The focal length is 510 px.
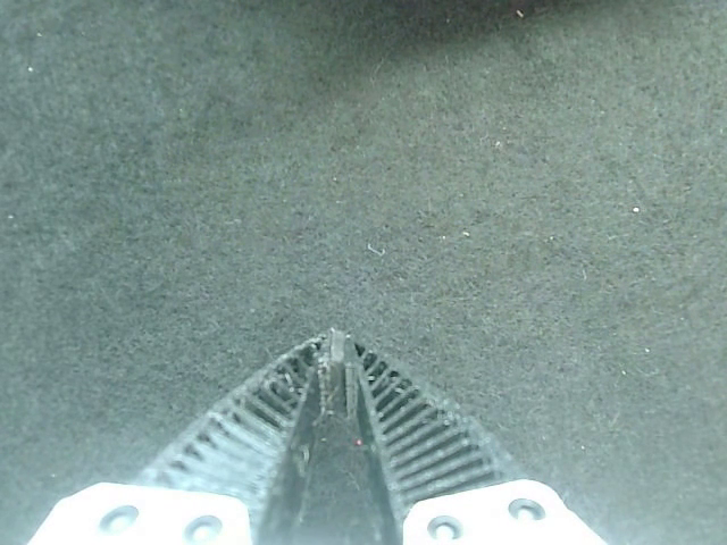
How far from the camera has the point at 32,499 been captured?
0.498 ft

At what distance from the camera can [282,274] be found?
0.152 m

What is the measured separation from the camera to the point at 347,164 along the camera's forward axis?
0.154 meters

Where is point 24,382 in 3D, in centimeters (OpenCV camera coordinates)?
(-10.0, 3.5, 15.5)

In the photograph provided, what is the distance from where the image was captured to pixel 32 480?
0.152 m

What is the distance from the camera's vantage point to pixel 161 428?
5.94 inches

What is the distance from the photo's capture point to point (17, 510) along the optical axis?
0.498 ft

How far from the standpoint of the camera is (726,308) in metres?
0.143

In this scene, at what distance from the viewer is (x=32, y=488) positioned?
0.152 meters

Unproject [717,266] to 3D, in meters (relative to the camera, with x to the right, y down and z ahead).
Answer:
(0.101, 0.000, 0.145)

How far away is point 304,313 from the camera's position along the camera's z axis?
151 millimetres
